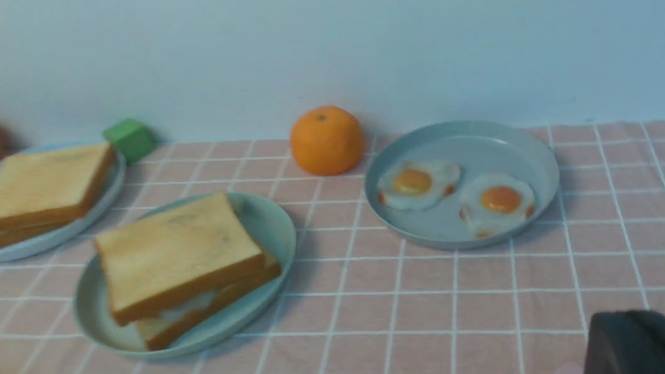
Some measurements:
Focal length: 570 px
When the sandwich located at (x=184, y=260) is pulled away from the fried egg located at (x=417, y=182), which side of the sandwich goes first, right or left?

left

Tracing a straight line with your finger from the fried egg located at (x=417, y=182) toward the sandwich, do you move left or right?

left

If a level laser beam moves upward across the image from its bottom, which of the sandwich or the fried egg located at (x=417, y=182) does it cross first?

the sandwich

